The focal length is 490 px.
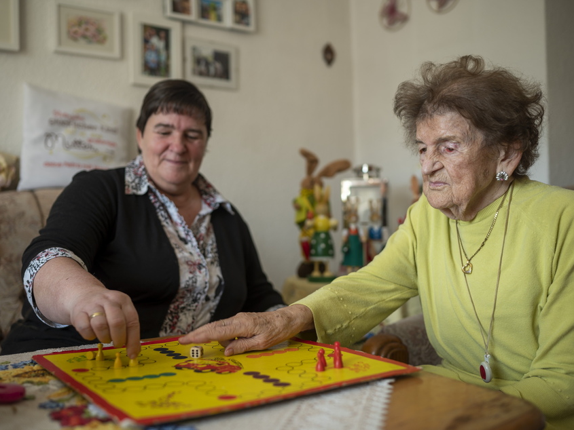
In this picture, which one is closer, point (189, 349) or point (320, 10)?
point (189, 349)

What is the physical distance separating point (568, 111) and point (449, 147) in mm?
1398

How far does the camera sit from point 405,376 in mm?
689

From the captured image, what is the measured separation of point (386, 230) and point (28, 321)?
1577mm

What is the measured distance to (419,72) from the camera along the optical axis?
3.81 ft

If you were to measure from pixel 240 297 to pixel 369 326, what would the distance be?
47 centimetres

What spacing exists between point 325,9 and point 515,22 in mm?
1150

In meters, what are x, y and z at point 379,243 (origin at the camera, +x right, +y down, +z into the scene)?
(0.48, 0.15, 2.56)

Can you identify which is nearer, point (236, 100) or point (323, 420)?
point (323, 420)

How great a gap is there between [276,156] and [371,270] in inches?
65.3

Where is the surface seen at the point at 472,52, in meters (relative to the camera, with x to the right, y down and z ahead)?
(0.90, -0.79, 2.40)

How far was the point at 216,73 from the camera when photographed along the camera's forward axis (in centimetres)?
249

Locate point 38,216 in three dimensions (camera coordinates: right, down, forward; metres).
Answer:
(-0.85, 0.00, 1.66)

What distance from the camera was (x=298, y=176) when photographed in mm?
2815

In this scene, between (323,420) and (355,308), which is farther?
(355,308)

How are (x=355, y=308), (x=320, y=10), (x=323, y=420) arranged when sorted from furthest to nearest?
(x=320, y=10)
(x=355, y=308)
(x=323, y=420)

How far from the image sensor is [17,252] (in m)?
1.60

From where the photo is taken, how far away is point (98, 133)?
2.05 meters

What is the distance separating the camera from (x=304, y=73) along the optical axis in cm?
286

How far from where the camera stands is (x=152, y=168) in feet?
4.88

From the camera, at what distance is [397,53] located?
280 centimetres

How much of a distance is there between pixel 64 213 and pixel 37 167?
0.82m

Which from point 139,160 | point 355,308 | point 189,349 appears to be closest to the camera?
point 189,349
